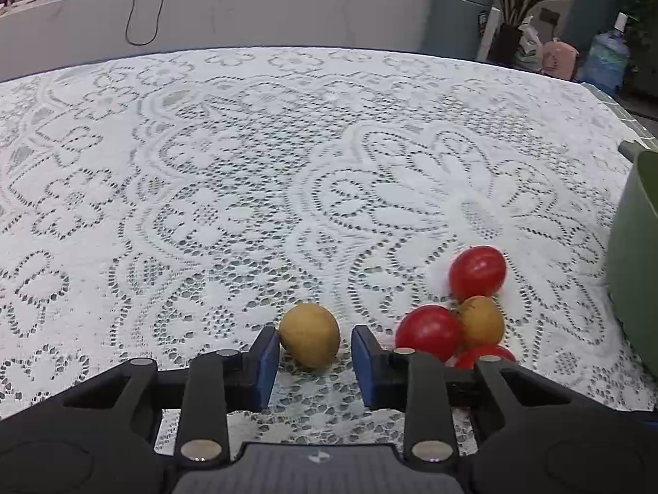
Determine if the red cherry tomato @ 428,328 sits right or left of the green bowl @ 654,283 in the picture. left
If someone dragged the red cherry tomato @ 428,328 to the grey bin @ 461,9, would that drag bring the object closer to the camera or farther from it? farther
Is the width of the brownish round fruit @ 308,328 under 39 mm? yes
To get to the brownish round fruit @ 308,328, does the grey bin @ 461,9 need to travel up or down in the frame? down
